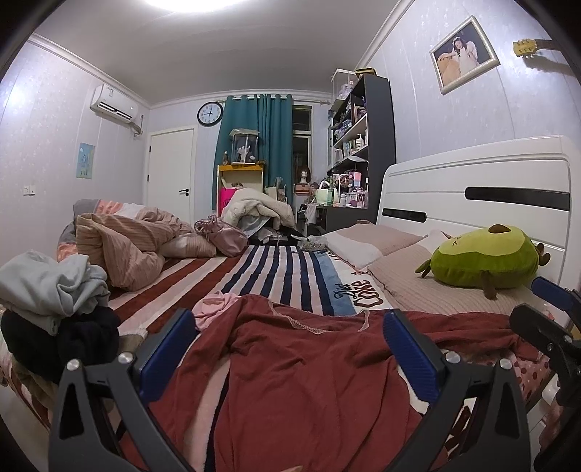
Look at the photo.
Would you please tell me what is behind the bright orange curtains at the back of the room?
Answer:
The curtains are teal, not orange; a window is visible beside them.
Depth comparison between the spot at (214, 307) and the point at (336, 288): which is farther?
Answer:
The point at (336, 288).
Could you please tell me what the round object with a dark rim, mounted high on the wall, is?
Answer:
A wall clock.
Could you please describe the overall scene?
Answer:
This is a lived-in bedroom with a large bed covered in striped bedding, with a dark red garment spread across it. Clothes and bedding are piled around the bed, and a plush toy rests near the white headboard. In the background there are a white door, teal curtains, a tall dark shelf full of items, and a wall-mounted air conditioner.
